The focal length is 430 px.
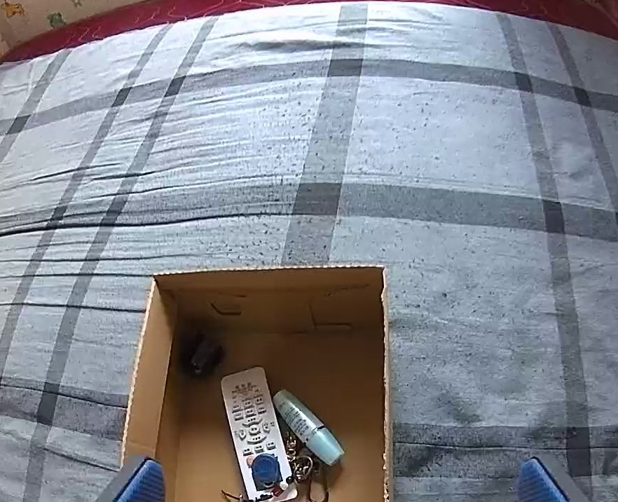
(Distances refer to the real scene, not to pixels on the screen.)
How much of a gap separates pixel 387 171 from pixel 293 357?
0.278 m

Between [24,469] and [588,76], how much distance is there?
3.571 feet

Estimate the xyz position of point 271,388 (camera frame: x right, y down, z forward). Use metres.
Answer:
(-0.039, 0.137, 0.419)

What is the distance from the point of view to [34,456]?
40.3cm

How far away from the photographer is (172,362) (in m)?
0.404

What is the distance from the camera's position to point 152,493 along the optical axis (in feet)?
0.329

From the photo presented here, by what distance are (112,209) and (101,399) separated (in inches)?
11.49

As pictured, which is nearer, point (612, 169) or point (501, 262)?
point (501, 262)

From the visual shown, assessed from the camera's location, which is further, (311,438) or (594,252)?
(594,252)

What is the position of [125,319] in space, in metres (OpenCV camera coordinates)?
(-0.229, 0.076, 0.496)

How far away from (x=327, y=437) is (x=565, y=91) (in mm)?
688

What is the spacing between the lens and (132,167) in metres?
0.650

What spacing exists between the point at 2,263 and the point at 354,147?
23.05 inches

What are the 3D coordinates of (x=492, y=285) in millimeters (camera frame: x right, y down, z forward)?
(206, 33, 456)

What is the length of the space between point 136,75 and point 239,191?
17.32 inches

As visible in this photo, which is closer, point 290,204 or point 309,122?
point 290,204

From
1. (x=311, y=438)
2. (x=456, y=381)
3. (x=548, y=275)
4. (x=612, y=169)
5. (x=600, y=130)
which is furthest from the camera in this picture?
(x=600, y=130)

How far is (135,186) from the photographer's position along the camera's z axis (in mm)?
627

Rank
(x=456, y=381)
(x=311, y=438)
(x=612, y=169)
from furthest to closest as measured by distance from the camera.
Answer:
(x=612, y=169) > (x=456, y=381) > (x=311, y=438)

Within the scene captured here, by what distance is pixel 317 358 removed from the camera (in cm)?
43.3

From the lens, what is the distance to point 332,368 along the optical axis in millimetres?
425

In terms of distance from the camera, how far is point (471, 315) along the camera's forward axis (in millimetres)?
438

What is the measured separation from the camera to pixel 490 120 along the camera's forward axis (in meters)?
0.602
